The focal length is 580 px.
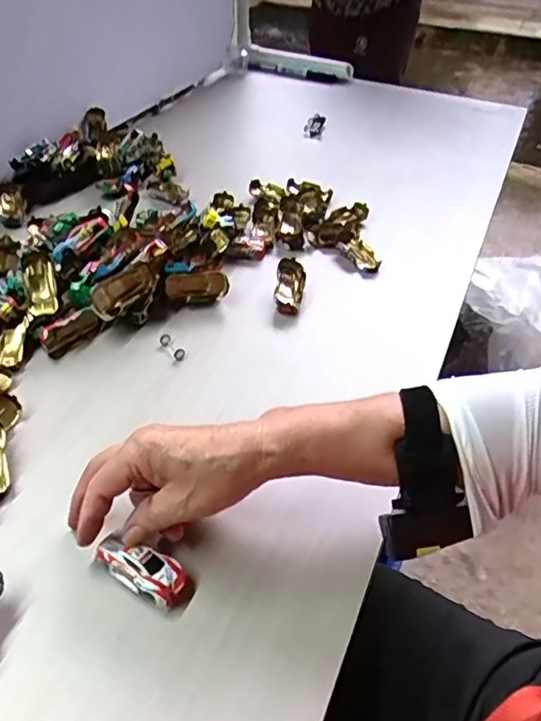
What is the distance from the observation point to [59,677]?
341 millimetres

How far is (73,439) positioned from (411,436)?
10.68 inches

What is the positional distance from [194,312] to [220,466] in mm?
276

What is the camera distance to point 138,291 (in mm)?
559

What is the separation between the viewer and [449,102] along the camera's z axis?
3.703 ft

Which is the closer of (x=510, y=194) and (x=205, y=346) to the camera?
(x=205, y=346)

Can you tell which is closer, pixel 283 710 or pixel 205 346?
pixel 283 710

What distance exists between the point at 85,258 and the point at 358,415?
36.0cm

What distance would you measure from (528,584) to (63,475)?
1.058 metres

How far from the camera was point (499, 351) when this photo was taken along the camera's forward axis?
1.499 m

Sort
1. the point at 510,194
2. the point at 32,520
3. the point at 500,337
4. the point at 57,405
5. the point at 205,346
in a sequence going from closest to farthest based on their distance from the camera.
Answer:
the point at 32,520, the point at 57,405, the point at 205,346, the point at 500,337, the point at 510,194

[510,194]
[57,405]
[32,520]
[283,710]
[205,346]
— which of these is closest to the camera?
[283,710]

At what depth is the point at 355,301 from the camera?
27.23 inches

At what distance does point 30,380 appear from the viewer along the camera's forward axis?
1.671 feet

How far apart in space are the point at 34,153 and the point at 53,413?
419 millimetres

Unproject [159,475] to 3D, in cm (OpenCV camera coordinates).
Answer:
(-6.9, 7.2, 36.0)

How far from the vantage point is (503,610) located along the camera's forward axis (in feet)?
3.855

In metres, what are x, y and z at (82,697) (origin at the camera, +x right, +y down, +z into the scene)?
(-0.109, 0.194, 0.334)

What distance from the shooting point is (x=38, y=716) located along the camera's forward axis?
0.329 metres

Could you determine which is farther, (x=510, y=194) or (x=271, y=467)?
(x=510, y=194)

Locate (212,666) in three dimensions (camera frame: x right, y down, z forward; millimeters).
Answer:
(-35, 183, 346)

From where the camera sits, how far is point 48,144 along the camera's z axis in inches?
29.63

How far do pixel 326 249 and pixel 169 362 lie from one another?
26.0cm
